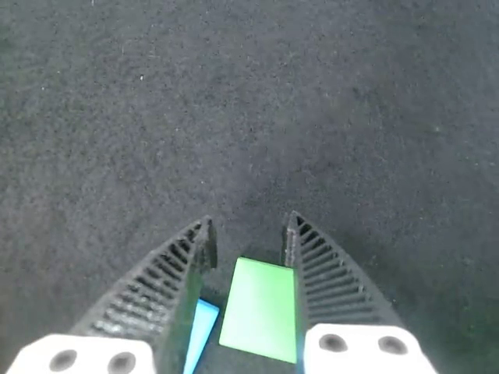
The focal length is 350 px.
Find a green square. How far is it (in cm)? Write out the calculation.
Pixel: (261, 311)
Edge pixels: (256, 354), (276, 266)
Apparent size = √((276 - 256)² + (354 - 266)²) = 90 px
Physical size ≈ 3.5 cm
Depth = focal length × physical size / apparent size = 350 × 3.5 / 90 = 13.6 cm
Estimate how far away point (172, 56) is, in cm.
17.1
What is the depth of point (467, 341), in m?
0.14
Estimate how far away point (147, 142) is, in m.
0.17
